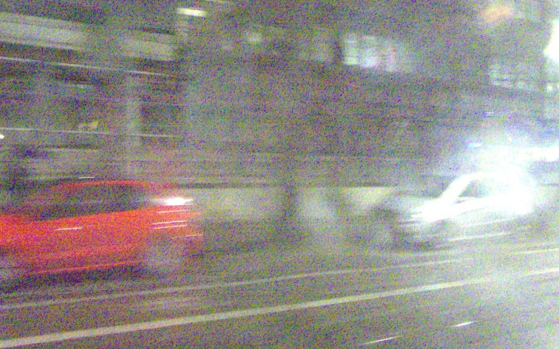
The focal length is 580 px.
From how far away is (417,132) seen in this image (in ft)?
107

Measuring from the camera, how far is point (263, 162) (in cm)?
2672

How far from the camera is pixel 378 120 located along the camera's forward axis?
3130 cm

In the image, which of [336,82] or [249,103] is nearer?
[249,103]

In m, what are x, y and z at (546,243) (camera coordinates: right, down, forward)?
(5.63, 1.42, 13.13)

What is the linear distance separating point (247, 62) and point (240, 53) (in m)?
1.85

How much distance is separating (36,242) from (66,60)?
1139cm

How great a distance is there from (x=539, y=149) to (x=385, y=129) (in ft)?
44.8

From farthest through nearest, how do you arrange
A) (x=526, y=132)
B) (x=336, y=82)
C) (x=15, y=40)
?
(x=526, y=132) > (x=336, y=82) > (x=15, y=40)

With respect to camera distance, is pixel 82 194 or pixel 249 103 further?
pixel 249 103

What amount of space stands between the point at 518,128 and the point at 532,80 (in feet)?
71.0

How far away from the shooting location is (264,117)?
27.0 m

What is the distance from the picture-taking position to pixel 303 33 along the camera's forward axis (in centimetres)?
1043

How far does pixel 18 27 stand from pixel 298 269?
43.1 ft

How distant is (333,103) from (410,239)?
17203 mm

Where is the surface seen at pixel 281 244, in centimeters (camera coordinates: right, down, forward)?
(2, 119, 1039)

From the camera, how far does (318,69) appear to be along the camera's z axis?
28.5 m

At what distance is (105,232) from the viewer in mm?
7977

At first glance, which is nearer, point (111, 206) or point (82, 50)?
point (111, 206)

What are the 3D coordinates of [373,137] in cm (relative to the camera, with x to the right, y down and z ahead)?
(486, -189, 3128)

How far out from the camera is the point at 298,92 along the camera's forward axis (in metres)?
10.6

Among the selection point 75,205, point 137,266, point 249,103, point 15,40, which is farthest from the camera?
point 249,103

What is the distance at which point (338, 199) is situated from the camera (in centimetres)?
1724
